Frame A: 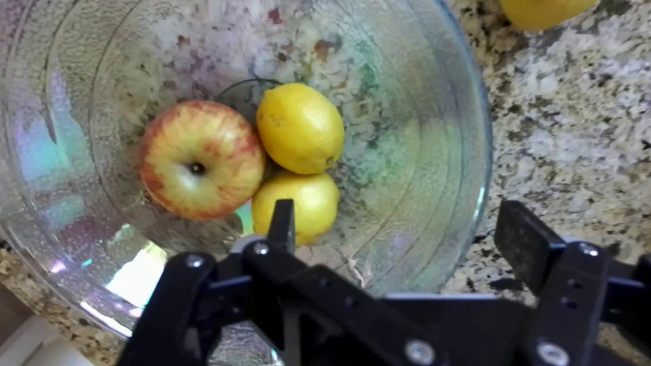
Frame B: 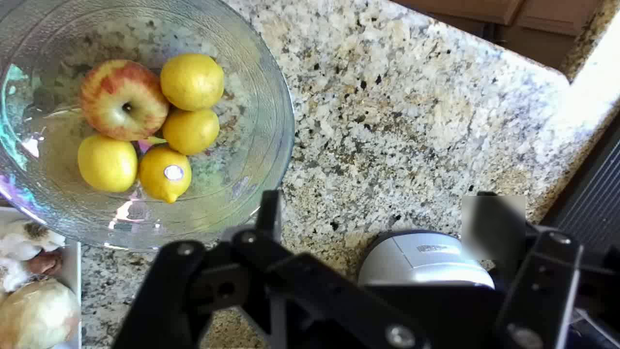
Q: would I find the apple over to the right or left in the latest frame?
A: left
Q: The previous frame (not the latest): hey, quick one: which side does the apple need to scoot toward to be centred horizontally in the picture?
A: right
